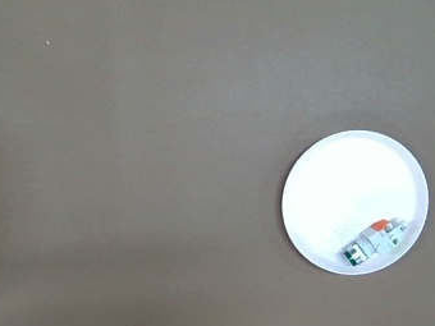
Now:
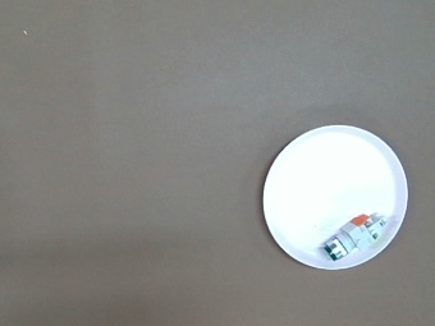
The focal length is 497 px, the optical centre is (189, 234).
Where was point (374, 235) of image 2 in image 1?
[394, 240]
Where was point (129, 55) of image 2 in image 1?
[149, 63]
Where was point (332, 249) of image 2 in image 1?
[351, 255]
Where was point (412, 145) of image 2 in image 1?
[433, 149]
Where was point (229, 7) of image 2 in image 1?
[248, 14]
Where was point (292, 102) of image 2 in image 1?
[310, 108]
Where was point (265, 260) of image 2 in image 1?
[284, 265]
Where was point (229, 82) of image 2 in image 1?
[248, 89]
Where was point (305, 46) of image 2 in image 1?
[323, 52]
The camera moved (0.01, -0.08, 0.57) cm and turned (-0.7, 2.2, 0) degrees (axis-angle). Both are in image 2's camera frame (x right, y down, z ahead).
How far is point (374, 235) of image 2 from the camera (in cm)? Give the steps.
In image 1: (394, 240)
Lens distortion: small
Corrected for the turn = (394, 240) rotated by (0.7, -2.2, 0) degrees = (372, 234)
Disparity in x = 372 - 374 = -2 px, too small to triangulate
Depth by eye ~ 62.4 cm
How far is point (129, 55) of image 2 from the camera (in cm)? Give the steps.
In image 1: (149, 63)
Lens distortion: small
Corrected for the turn = (149, 63) rotated by (0.7, -2.2, 0) degrees = (130, 56)
Disparity in x = 130 - 129 = 1 px, too small to triangulate
Depth by eye ~ 62.3 cm
